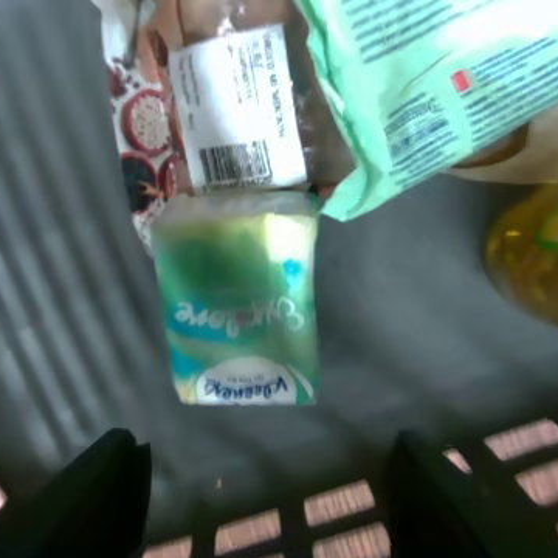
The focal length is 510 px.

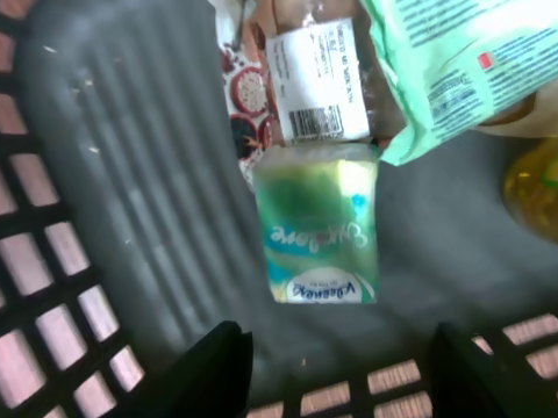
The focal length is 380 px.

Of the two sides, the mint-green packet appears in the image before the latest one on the right.
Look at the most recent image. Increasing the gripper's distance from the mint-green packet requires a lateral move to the left.
